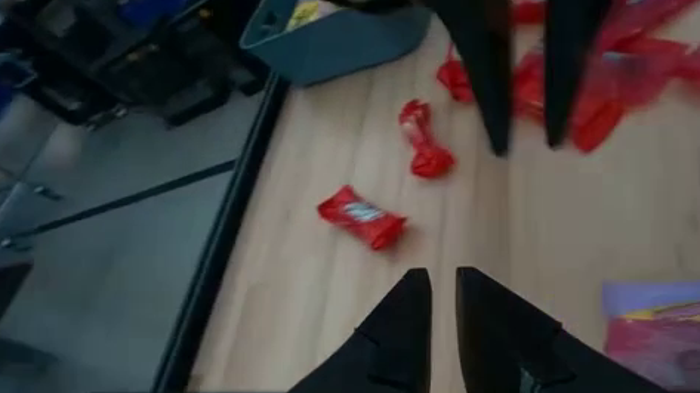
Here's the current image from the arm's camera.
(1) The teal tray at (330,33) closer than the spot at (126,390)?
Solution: yes
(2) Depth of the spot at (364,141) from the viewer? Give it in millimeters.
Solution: It's 443 mm away.
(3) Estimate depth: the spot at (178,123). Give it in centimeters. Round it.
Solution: The depth is 307 cm.
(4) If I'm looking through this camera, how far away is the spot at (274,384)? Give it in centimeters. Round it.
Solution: Around 35 cm.
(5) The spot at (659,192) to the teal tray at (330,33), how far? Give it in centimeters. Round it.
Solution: ~33 cm
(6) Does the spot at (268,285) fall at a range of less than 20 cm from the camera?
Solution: no
